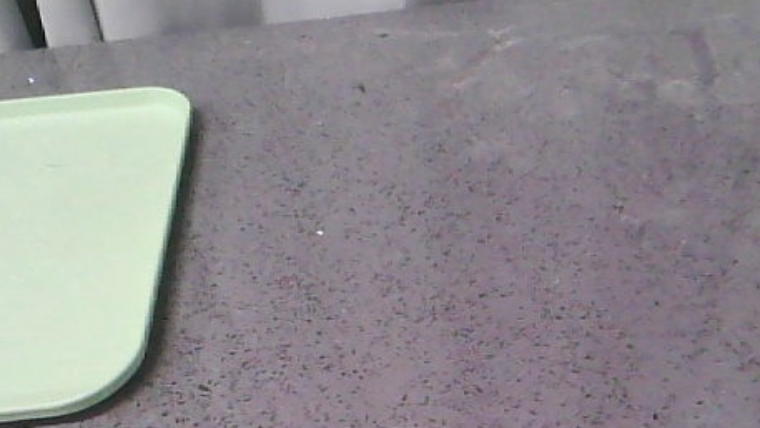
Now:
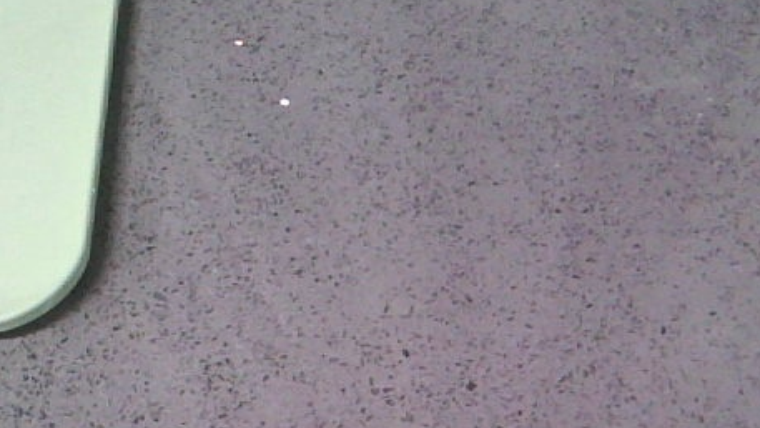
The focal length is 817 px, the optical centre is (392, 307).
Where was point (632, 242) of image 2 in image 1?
[625, 343]
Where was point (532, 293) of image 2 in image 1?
[536, 385]
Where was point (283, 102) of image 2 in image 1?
[319, 233]
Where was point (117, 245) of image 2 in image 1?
[169, 346]
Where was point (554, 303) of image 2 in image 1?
[556, 394]
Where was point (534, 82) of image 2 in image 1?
[537, 216]
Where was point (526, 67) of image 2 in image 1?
[529, 204]
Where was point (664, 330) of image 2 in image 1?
[656, 416]
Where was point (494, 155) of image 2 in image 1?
[502, 273]
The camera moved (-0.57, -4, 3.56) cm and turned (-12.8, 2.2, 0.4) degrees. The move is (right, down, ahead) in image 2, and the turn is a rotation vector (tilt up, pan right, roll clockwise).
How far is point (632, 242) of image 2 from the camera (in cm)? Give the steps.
Match in image 1: (625, 343)
Lens distortion: small
Corrected for the turn = (625, 343) rotated by (12.8, -2.2, -0.4) degrees = (594, 158)
Disparity in y = 158 − 242 = -84 px
Pixels from centre = 158 − 307 = -149 px
Depth = (focal length × move down − pixels from centre × move ahead) / disparity = (817 × (-4) − (-149) × 3.56) / (-84) = (-3268 − (-530.44)) / (-84) = -2737.56 / (-84) = 32.6 cm
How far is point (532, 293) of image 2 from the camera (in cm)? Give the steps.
Match in image 1: (536, 385)
Lens distortion: small
Corrected for the turn = (536, 385) rotated by (12.8, -2.2, -0.4) degrees = (504, 201)
Disparity in y = 201 − 293 = -92 px
Pixels from centre = 201 − 307 = -106 px
Depth = (focal length × move down − pixels from centre × move ahead) / disparity = (817 × (-4) − (-106) × 3.56) / (-92) = (-3268 − (-377.36)) / (-92) = -2890.64 / (-92) = 31.4 cm
